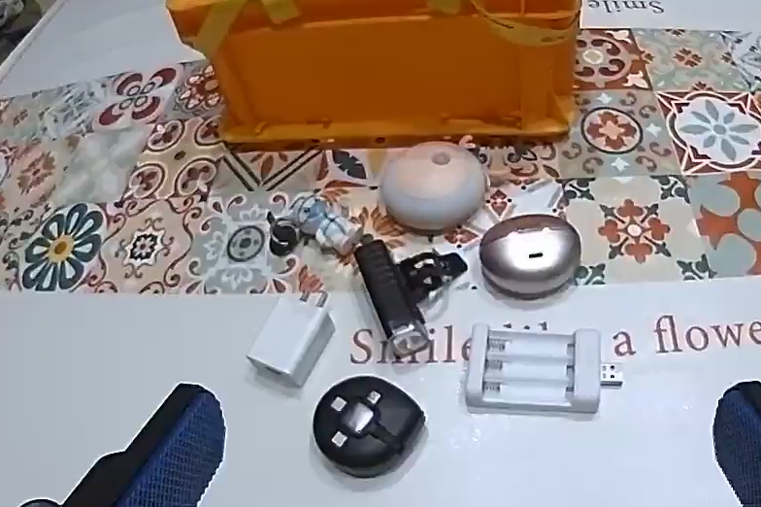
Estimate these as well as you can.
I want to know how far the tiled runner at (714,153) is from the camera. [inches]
17.6 in.
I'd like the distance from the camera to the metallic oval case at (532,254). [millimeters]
363 mm.
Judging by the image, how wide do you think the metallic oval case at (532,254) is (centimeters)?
6.3 cm.
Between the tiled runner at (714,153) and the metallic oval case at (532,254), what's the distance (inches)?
7.6 in.
